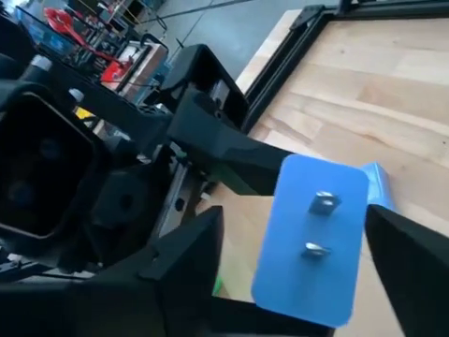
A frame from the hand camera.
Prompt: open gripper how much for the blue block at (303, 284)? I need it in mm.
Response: 29

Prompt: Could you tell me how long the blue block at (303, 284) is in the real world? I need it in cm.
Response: 4.8

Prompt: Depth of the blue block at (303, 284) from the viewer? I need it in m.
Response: 0.090

